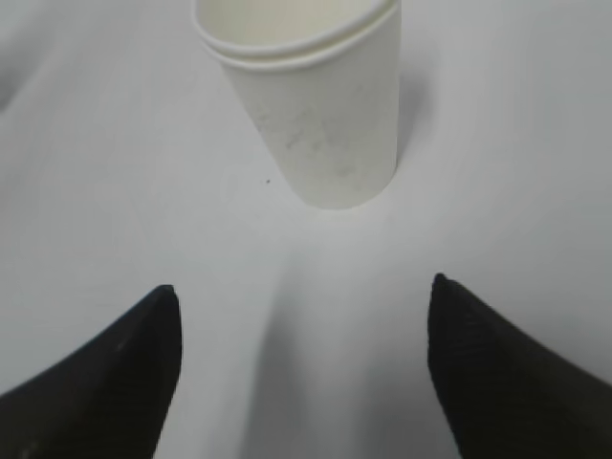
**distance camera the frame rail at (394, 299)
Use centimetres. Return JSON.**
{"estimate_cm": null}

**Can the camera see the cup right now? Return JSON.**
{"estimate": true}

**So how far away from us is point (417, 100) in this picture (centimetres)? Return JSON.**
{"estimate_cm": 24.0}

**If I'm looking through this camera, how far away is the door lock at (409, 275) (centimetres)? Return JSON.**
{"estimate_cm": null}

**Tell me the distance between point (98, 339) and point (261, 166). Use centimetres. Return JSON.**
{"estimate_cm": 15.5}

